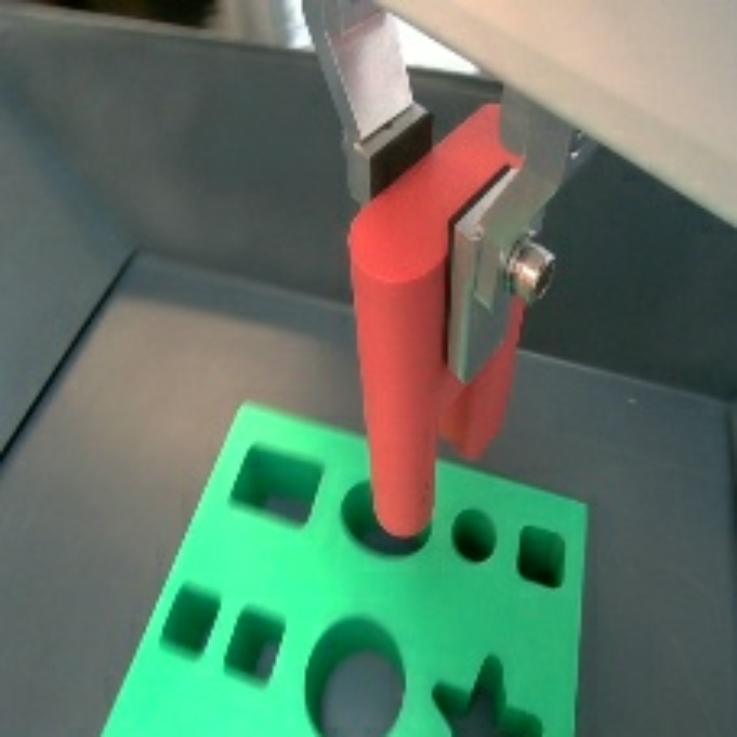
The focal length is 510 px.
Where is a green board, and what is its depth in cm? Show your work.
Position in the image: (284, 576)
Opposite edges: (149, 617), (577, 642)
Size in the image = sqrt((577 - 149)^2 + (642 - 617)^2) = 429 px
True size ≈ 23.4 cm
Distance = focal length * true size / size in the image = 510 * 23.4 / 429 = 27.8 cm
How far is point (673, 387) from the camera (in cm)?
40.2
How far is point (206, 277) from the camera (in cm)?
47.0
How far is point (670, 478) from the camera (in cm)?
36.8
